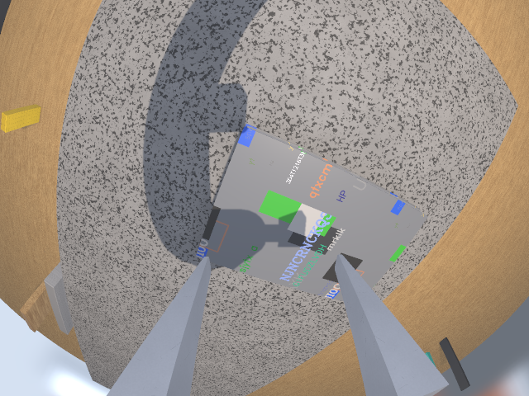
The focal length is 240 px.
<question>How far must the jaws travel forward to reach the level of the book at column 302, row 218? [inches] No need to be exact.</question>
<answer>3 inches.</answer>
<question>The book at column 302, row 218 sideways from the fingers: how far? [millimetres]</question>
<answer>Right 33 millimetres.</answer>
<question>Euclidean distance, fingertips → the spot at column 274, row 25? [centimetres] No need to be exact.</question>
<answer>20 centimetres.</answer>
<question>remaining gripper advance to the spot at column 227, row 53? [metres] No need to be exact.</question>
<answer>0.11 metres.</answer>
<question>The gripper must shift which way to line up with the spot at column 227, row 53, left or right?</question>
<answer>Left.</answer>
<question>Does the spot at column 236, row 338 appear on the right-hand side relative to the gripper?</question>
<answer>No.</answer>
